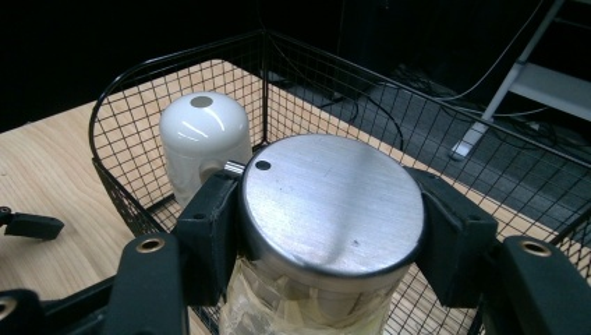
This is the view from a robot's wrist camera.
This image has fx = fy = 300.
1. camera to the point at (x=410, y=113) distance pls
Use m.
about 1.693 m
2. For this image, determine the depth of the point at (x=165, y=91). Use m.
about 0.530 m
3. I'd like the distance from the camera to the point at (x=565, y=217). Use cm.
about 113.8 cm
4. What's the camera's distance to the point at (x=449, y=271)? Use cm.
about 6.9 cm
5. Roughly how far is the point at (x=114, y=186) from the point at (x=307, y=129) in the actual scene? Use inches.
about 11.4 in
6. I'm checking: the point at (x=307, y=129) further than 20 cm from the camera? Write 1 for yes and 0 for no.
1
